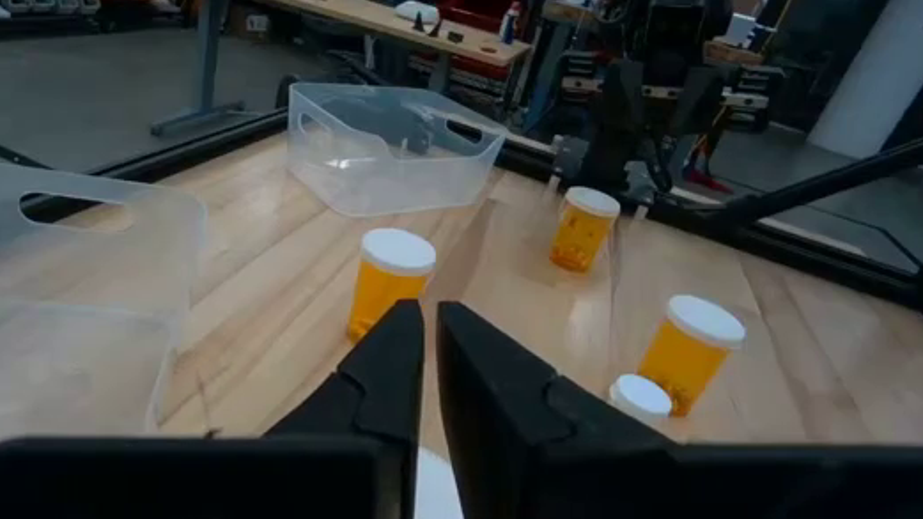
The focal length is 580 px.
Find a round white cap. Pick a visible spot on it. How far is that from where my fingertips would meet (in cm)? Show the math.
Where the fingertips would meet: pixel (436, 332), depth ≈ 11.0 cm
Round white cap: pixel (594, 201), depth ≈ 49.7 cm
Forward = object depth - fingertip depth = 49.7 - 11.0 = 38.7 cm
Right of the fingertips ≈ 17.3 cm
Down from the fingertips ≈ -4.6 cm
Straight-line distance = √(forward² + right² + down²) = √(38.7² + 17.3² + (-4.6)²) = 42.6 cm
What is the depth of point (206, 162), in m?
0.544
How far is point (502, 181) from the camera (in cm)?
68.8
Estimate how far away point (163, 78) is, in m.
3.423
